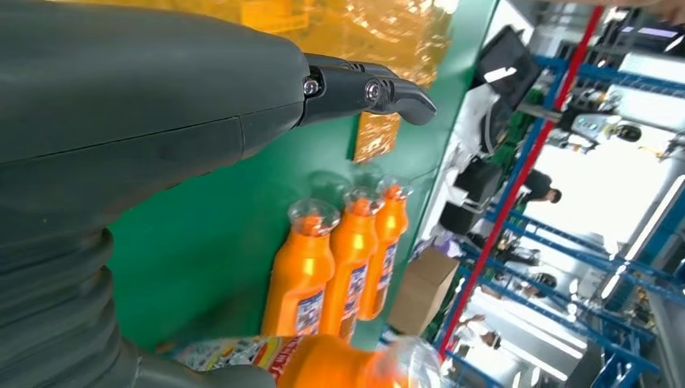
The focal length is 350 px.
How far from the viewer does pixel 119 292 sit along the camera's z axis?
0.898 ft
